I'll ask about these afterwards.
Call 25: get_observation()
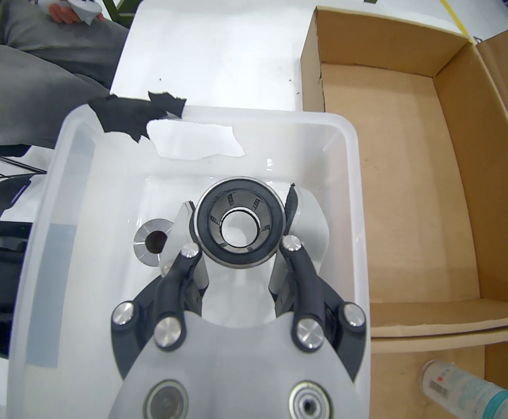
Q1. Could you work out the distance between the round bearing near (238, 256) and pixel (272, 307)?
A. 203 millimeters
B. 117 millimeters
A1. B.

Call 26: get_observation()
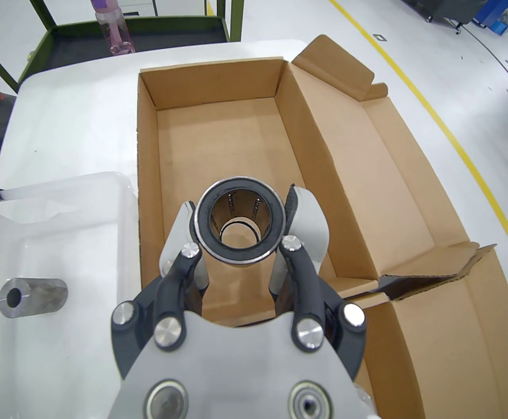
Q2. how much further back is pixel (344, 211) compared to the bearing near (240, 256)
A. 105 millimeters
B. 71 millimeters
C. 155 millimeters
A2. A.

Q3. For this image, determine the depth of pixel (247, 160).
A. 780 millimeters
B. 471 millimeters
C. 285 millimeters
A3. C.

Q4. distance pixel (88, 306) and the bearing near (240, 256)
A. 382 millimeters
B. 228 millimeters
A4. B.

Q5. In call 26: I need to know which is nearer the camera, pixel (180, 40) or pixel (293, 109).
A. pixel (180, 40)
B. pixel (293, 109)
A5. B.

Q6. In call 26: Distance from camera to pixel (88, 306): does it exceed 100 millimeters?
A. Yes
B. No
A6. A.

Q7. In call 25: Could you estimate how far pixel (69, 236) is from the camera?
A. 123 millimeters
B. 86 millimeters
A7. A.

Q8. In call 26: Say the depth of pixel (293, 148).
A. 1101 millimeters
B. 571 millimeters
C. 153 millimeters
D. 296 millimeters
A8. D.

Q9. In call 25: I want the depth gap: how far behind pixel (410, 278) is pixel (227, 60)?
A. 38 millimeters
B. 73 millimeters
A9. B.

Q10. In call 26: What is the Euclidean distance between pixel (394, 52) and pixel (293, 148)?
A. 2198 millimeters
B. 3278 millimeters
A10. A.

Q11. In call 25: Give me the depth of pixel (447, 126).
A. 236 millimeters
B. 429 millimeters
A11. A.

